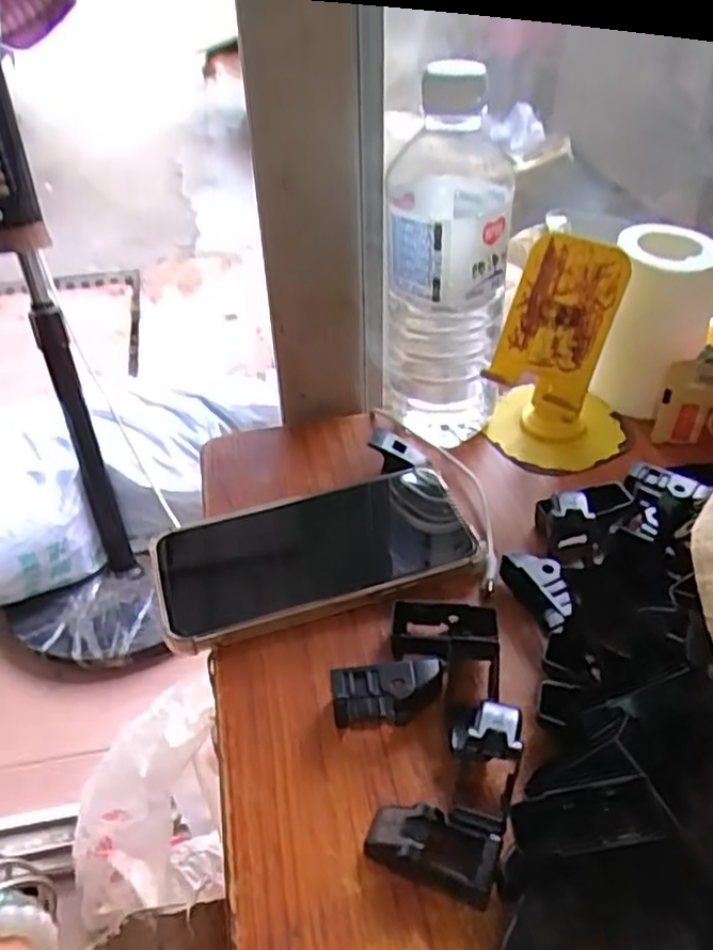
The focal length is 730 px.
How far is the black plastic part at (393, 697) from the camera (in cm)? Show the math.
Opposite edges: (331, 702), (441, 685)
Physical size ≈ 5.0 cm
Size in the image = sqrt((441 - 331)^2 + (702 - 685)^2) = 111 px
Distance = focal length * physical size / size in the image = 730 * 5.0 / 111 = 32.9 cm
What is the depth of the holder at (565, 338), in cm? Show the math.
Opposite edges: (561, 233), (551, 472)
Physical size ≈ 14.6 cm
Size in the image = sqrt((561 - 551)^2 + (472 - 233)^2) = 239 px
Distance = focal length * physical size / size in the image = 730 * 14.6 / 239 = 44.6 cm
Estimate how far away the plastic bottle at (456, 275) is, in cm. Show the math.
Opposite edges: (451, 59), (446, 447)
Physical size ≈ 23.1 cm
Size in the image = sqrt((451 - 446)^2 + (447 - 59)^2) = 388 px
Distance = focal length * physical size / size in the image = 730 * 23.1 / 388 = 43.5 cm
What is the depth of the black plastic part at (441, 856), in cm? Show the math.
Opposite edges: (370, 824), (498, 866)
Physical size ≈ 5.1 cm
Size in the image = sqrt((498 - 370)^2 + (866 - 824)^2) = 135 px
Distance = focal length * physical size / size in the image = 730 * 5.1 / 135 = 27.6 cm
